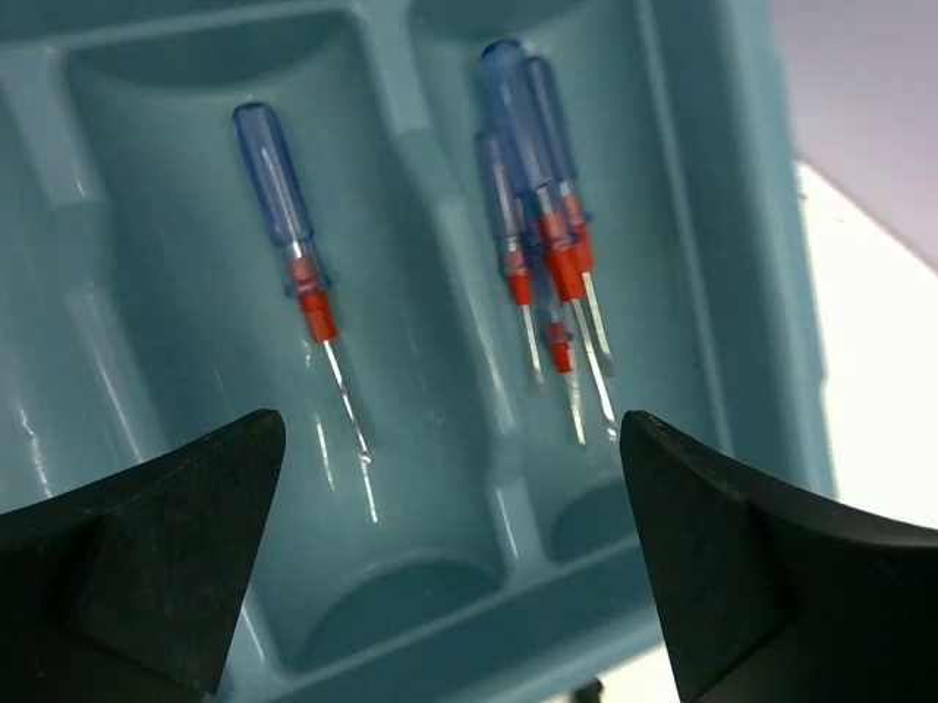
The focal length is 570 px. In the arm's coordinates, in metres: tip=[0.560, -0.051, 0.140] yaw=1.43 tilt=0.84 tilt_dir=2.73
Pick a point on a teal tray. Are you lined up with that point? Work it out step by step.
Teal tray: at (463, 567)
Where the gripper would land if it went straight down: (389, 375)
Error right in the picture: about 0.032 m
Error up in the picture: about -0.092 m
Picture right, in the arm's axes = (cos(yaw), sin(yaw)) = (cos(1.43), sin(1.43)) = (0.140, 0.990)
Picture up, in the arm's axes = (-sin(yaw), cos(yaw)) = (-0.990, 0.140)
Move = error right * picture right + error up * picture up = 0.032 * (0.140, 0.990) + (-0.092) * (-0.990, 0.140) = (0.096, 0.019) m
Target = tip + move = (0.560, -0.051) + (0.096, 0.019) = (0.656, -0.032) m
Length of the move = sqrt(0.096^2 + 0.019^2) = 0.098 m
Lined up (within 0.02 m)? 0.098 >= 0.02, so no
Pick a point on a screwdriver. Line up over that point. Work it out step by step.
Screwdriver: at (261, 139)
Where the gripper would land if it went straight down: (389, 375)
Error right in the picture: about -0.052 m
Error up in the picture: about 0.101 m
Picture right, in the arm's axes = (cos(yaw), sin(yaw)) = (cos(1.43), sin(1.43)) = (0.140, 0.990)
Picture up, in the arm's axes = (-sin(yaw), cos(yaw)) = (-0.990, 0.140)
Move = error right * picture right + error up * picture up = -0.052 * (0.140, 0.990) + 0.101 * (-0.990, 0.140) = (-0.107, -0.037) m
Target = tip + move = (0.560, -0.051) + (-0.107, -0.037) = (0.453, -0.088) m
Length of the move = sqrt((-0.107)^2 + (-0.037)^2) = 0.113 m
Already lined up (within 0.02 m)? 0.113 >= 0.02, so no
